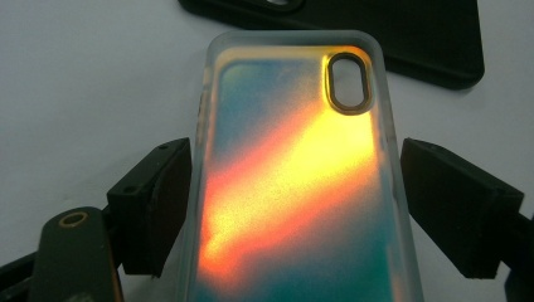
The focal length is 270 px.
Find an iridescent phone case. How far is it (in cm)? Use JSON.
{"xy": [297, 235], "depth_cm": 7.9}
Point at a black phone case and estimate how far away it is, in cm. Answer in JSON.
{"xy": [425, 30], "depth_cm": 14.5}
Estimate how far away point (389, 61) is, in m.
0.138
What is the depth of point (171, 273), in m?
0.080
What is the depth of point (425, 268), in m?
0.107
